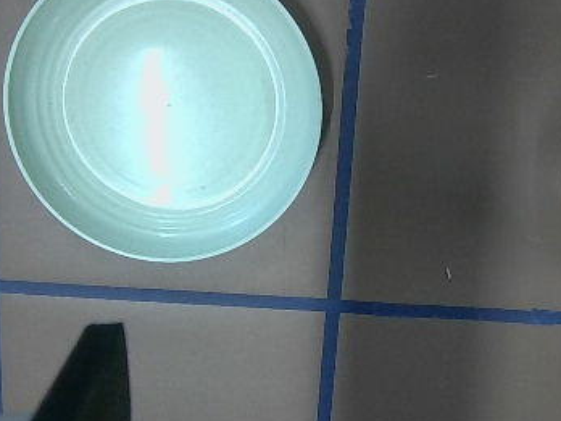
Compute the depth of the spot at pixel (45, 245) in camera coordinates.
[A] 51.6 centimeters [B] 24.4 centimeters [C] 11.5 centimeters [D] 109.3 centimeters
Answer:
A
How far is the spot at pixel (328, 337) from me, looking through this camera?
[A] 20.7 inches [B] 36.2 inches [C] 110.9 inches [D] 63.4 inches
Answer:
A
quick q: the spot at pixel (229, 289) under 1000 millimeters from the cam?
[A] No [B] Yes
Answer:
B
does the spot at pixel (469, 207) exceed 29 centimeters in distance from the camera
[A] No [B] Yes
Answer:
B
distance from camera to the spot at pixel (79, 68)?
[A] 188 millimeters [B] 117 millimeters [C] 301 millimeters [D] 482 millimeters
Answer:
D
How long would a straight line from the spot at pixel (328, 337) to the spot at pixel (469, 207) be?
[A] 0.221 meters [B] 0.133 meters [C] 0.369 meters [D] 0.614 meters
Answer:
B
